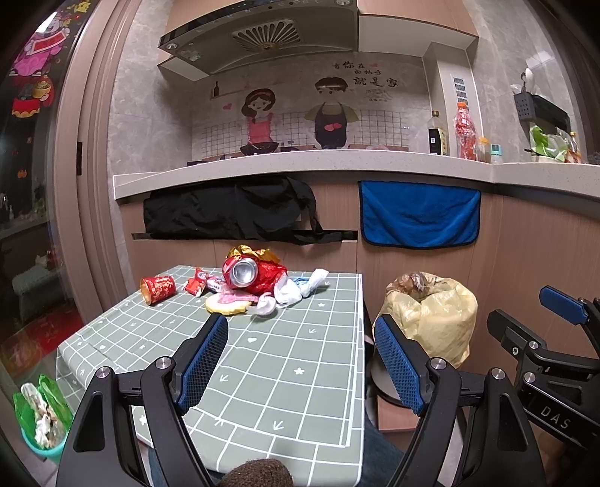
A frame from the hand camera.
The spot at pixel (425, 339) nearer to the lens than the spot at pixel (300, 253)?

yep

Is the spot at pixel (481, 265) farther from the camera than the spot at pixel (242, 142)?

nope

How far into the scene is the spot at pixel (117, 271), counting from the camera? Roughly is fine.

30 inches

Camera distance of the spot at pixel (247, 93)? Roughly is fine.

41 inches

